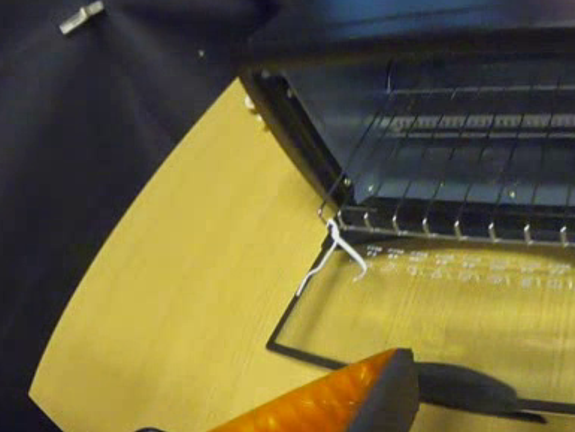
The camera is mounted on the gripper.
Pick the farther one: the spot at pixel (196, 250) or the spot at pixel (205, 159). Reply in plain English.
Between the spot at pixel (205, 159) and the spot at pixel (196, 250), the one that lies farther from the camera is the spot at pixel (205, 159).
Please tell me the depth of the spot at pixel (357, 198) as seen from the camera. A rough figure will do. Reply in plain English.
The spot at pixel (357, 198) is at a depth of 36 centimetres.
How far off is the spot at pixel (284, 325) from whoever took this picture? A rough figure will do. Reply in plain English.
The spot at pixel (284, 325) is at a depth of 39 centimetres.
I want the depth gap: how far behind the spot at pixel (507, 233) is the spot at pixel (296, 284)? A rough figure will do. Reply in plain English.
The camera's distance to the spot at pixel (296, 284) is greater than its distance to the spot at pixel (507, 233) by 15 centimetres.
